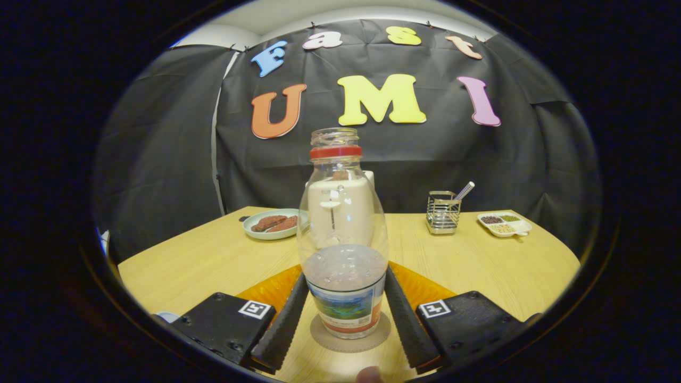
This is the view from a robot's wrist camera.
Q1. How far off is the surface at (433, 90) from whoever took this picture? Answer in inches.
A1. 20.0 in

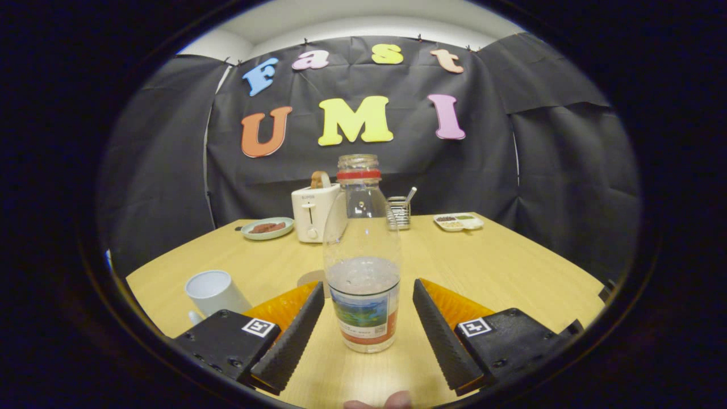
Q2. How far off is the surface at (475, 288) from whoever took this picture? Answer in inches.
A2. 10.0 in

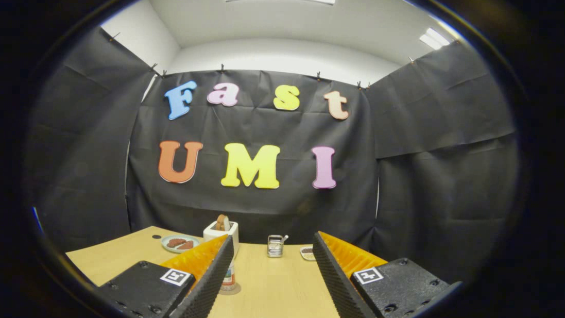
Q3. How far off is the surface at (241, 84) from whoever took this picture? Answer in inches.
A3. 46.7 in

